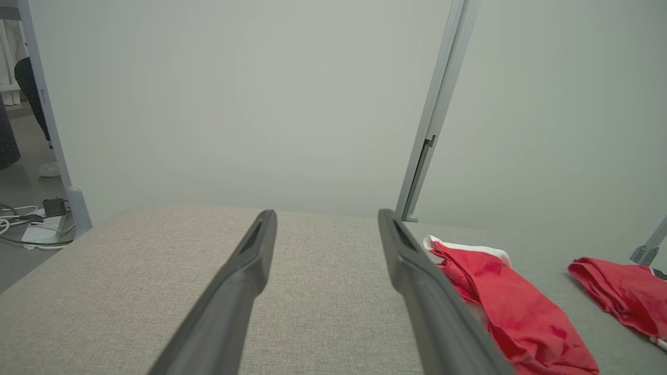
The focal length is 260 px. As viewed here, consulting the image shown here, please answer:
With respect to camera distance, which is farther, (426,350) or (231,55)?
(231,55)

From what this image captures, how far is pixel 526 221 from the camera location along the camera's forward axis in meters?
0.862

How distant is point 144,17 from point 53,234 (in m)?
0.869

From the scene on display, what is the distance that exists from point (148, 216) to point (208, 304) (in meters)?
0.456

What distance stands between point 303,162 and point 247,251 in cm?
65.8

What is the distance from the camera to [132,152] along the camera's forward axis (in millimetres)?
681

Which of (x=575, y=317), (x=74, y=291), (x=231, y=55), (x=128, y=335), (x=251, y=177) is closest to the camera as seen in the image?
(x=128, y=335)

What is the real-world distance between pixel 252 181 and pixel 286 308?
530mm

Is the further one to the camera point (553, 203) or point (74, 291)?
point (553, 203)

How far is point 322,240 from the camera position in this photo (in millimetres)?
402

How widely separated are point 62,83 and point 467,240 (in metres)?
0.988

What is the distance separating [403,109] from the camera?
2.239ft

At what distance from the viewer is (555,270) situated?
0.410 meters

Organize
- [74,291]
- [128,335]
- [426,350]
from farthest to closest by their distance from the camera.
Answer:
[74,291] > [128,335] > [426,350]

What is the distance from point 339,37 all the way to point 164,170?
0.585 m

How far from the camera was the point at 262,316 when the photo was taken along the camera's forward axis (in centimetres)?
26.0

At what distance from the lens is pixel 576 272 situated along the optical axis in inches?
15.03

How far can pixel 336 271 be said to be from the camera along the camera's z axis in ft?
1.099

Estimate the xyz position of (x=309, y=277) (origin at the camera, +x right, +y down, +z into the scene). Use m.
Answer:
(-0.029, 0.100, 0.320)

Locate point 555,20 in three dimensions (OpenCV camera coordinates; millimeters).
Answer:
(563, -449, 608)

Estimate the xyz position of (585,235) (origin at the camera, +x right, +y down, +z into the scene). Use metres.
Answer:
(0.929, 0.138, 0.896)

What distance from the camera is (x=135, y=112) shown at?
0.637 metres

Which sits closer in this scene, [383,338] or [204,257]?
[383,338]
